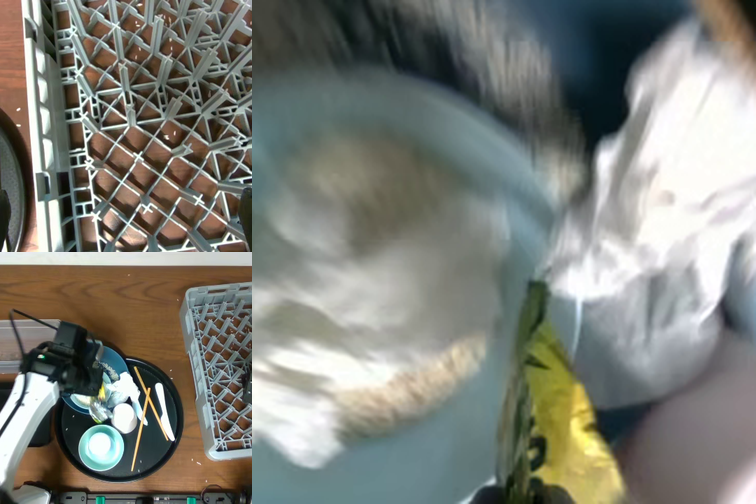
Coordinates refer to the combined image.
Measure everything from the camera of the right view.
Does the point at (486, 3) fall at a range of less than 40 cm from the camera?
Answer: Yep
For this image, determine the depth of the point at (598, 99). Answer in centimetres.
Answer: About 20.5 cm
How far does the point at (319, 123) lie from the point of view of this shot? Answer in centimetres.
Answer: About 18.5 cm
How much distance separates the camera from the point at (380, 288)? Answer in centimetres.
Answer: About 18.1 cm
